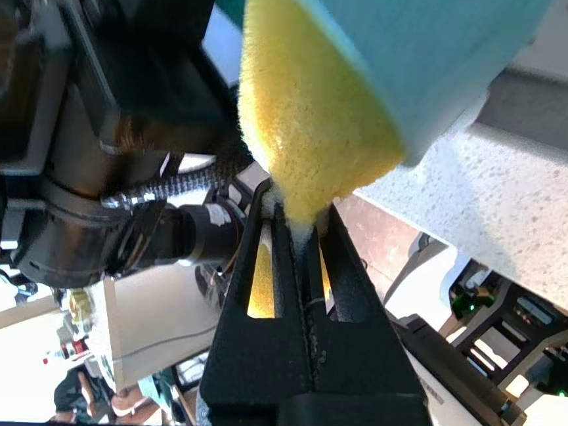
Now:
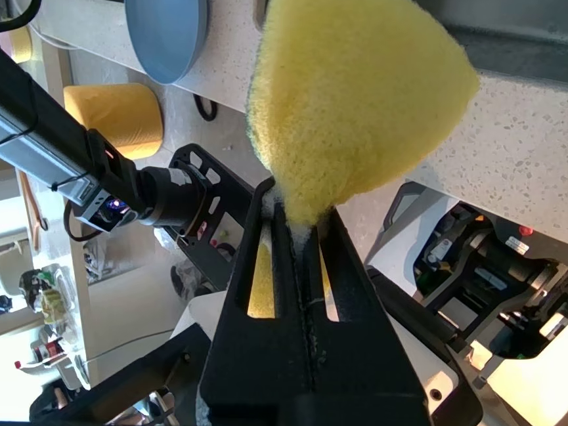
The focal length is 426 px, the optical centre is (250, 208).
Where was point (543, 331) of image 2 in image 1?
out of view
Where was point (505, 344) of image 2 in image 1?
[543, 376]
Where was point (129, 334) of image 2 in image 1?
[154, 336]
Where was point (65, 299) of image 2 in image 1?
[92, 300]
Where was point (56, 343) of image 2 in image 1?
[82, 342]
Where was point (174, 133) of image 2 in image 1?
hidden
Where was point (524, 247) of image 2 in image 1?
out of view
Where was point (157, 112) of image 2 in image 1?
hidden
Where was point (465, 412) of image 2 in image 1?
out of view
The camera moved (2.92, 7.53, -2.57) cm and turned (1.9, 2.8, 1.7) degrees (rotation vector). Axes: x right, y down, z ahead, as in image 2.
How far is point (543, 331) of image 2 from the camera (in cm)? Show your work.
Match in image 1: out of view, so can't triangulate
Estimated depth ≈ 95.2 cm
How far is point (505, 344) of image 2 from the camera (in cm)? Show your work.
Match in image 1: (543, 376)
Lens distortion: small
Corrected for the turn = (543, 376) rotated by (-1.9, -2.8, -1.7) degrees = (522, 379)
Shift in y = 379 - 344 = 35 px
Pixels from centre = 379 - 208 = 171 px
Depth = (focal length * move down - pixels from centre * move ahead) / shift = (426 * 7.53 - 171 * (-2.57)) / 35 = (3207.78 - (-439.47)) / 35 = 3647.25 / 35 = 104.2 cm
